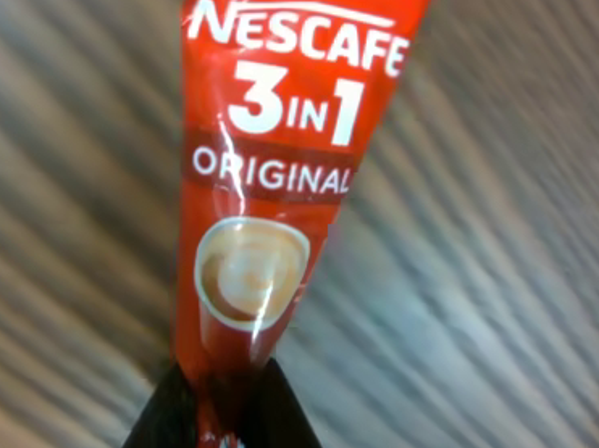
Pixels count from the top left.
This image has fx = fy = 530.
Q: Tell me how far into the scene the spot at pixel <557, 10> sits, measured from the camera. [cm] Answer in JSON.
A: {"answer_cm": 9.2}
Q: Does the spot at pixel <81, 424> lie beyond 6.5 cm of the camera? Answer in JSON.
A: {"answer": true}
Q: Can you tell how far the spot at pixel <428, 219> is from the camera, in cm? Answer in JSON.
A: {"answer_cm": 10.0}
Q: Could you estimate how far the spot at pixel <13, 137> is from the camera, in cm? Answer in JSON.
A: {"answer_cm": 7.6}
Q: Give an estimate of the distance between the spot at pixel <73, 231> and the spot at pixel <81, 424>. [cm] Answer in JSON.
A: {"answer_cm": 4.1}
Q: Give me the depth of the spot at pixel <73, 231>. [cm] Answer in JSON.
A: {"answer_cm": 8.4}
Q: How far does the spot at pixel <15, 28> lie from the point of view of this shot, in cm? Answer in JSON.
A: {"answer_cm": 7.1}
